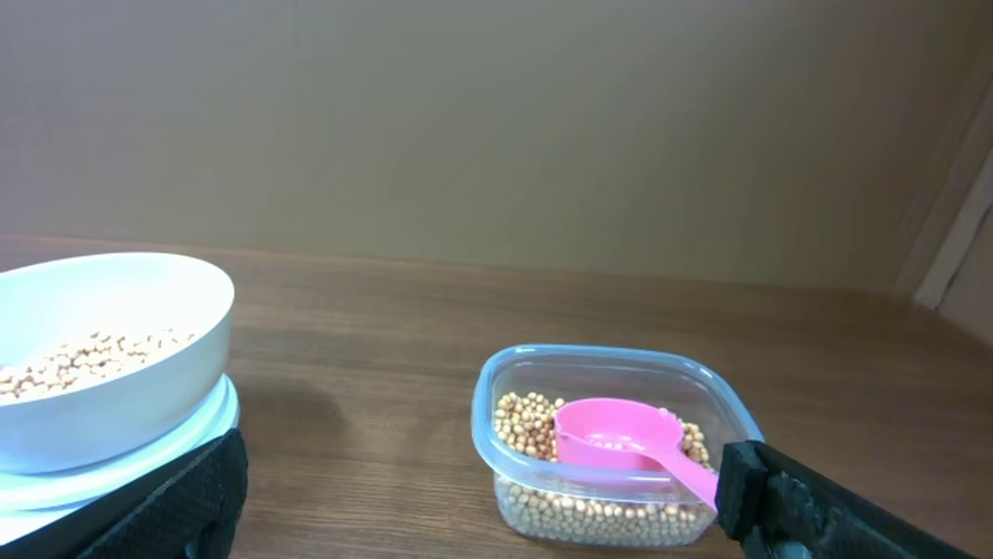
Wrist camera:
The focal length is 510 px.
Q1. How far is the container at pixel <621, 357> from my fingertips? Tell me briefly.
A1. 26 centimeters away.

Q2. Compared with the jaws, is the scoop at pixel <621, 432> on the left or the right? Tell me briefly.
A2. That's right.

Q3. How far is the scoop at pixel <621, 432> beyond where the jaws currently end, along the gripper axis? Tell me briefly.
A3. Approx. 18 centimeters.

Q4. Measured only along the gripper's pointing direction, how far away from the fingertips is the bowl at pixel <124, 396>? Tell me briefly.
A4. Roughly 13 centimeters ahead of the tips.

Q5. How should I move, left or right, to get my gripper in line with the bowl at pixel <124, 396>? Tell me briefly.
A5. Going by the photo, left.

